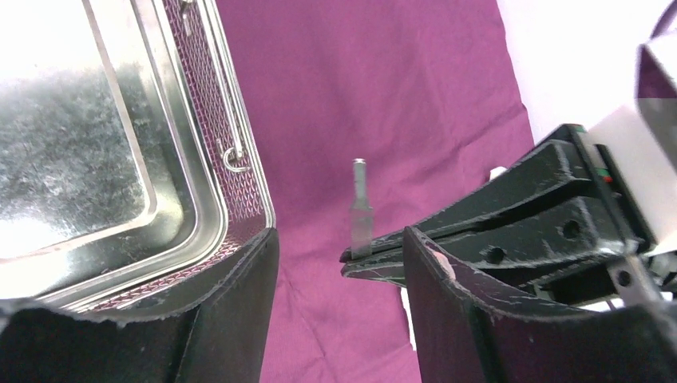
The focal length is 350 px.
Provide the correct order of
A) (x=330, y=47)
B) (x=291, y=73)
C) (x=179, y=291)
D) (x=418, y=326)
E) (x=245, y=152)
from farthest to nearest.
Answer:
(x=330, y=47)
(x=291, y=73)
(x=245, y=152)
(x=418, y=326)
(x=179, y=291)

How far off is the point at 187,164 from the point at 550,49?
25.06 inches

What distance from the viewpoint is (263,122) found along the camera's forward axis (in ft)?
1.02

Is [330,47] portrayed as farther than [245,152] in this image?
Yes

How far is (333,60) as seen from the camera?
0.36m

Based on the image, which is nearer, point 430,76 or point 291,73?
point 291,73

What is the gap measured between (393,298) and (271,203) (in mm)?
224

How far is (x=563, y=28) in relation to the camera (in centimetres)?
57.8

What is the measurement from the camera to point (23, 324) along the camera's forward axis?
3.4 cm

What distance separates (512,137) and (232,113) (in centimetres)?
52.8

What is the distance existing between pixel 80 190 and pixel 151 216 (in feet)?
0.15

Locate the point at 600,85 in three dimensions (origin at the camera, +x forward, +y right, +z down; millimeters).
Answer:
(577, 433, -181)

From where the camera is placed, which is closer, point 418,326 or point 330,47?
point 418,326

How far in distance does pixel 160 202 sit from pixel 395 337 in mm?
288

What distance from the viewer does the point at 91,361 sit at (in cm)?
4.3

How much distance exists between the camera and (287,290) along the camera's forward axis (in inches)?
12.38

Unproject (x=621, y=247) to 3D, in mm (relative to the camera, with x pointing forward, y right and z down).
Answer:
(130, 105, 21)

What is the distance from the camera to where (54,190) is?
21.8cm

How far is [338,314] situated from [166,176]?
20.7cm

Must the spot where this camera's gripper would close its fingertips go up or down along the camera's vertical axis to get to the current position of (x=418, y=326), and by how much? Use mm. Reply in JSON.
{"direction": "down", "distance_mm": 26}

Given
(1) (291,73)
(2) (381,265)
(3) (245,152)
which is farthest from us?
(1) (291,73)

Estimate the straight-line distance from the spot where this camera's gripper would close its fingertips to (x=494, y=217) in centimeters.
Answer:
7.5

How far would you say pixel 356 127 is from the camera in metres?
0.38

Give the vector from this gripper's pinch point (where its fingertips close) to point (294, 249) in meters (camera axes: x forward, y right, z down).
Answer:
(0.172, -0.044, 0.034)

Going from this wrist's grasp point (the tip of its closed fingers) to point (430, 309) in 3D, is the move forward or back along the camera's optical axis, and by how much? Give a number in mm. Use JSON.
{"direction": "back", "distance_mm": 50}

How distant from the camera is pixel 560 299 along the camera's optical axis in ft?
0.55

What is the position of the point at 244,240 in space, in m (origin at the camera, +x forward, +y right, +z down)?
(0.240, -0.069, 0.033)
